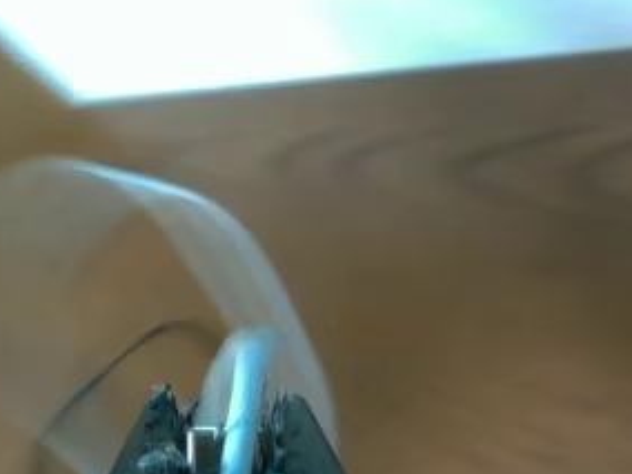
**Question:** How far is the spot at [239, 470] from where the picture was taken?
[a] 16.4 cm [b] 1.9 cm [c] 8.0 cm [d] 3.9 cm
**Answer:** [c] 8.0 cm

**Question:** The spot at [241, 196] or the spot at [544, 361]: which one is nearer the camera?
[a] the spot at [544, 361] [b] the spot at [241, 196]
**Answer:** [a] the spot at [544, 361]

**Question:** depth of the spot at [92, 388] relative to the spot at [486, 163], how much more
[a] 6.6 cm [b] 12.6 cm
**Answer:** [b] 12.6 cm

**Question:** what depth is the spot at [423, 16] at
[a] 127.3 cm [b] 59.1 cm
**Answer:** [b] 59.1 cm

